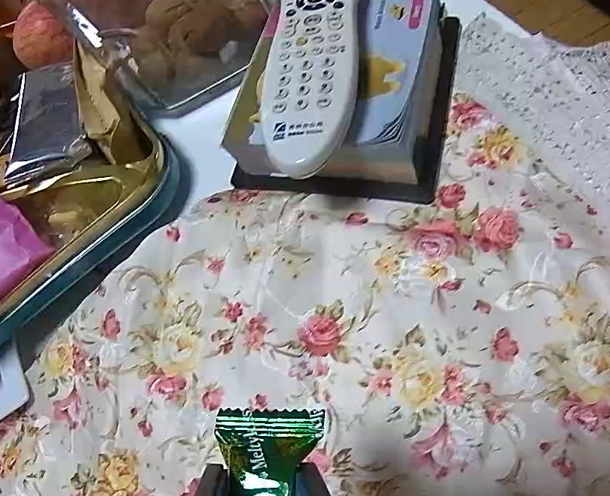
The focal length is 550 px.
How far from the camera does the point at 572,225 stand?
0.266 meters

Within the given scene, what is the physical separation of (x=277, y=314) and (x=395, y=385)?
0.245ft

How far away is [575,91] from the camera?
0.302m

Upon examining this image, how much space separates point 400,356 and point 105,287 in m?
0.179

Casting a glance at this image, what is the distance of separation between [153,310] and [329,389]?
0.381 ft

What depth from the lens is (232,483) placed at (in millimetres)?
125

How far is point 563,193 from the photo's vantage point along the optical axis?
0.926 feet

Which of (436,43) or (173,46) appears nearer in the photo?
(436,43)

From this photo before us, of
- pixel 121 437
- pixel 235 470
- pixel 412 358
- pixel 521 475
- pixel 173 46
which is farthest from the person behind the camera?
pixel 173 46

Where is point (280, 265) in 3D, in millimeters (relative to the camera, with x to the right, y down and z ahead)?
(-14, 9, 311)

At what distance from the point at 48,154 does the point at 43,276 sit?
0.086 metres

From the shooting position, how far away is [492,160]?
30.5cm

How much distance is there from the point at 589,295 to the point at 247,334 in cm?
18.0

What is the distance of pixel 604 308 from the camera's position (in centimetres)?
24.0

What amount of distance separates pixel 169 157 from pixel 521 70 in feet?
0.752

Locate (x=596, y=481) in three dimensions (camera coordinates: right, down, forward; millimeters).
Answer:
(138, 101, 217)

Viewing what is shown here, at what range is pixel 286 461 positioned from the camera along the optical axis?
128mm

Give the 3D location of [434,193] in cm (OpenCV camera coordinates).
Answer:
(7.2, -3.1, 30.9)

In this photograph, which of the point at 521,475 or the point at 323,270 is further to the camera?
the point at 323,270

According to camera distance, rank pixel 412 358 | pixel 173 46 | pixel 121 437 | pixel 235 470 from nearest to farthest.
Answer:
pixel 235 470, pixel 412 358, pixel 121 437, pixel 173 46

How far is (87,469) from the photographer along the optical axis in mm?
303

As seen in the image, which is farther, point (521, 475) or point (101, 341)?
point (101, 341)

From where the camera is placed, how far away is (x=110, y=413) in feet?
1.012
